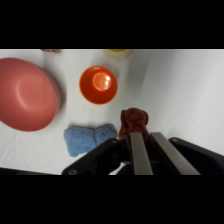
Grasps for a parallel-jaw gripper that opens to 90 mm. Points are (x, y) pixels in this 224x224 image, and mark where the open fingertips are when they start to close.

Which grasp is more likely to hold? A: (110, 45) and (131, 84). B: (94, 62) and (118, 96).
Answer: B

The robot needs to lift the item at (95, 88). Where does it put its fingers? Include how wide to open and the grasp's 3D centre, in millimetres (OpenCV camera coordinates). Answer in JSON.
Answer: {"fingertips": [[96, 62], [115, 99]], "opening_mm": 90, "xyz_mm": [-13, -71, 268]}

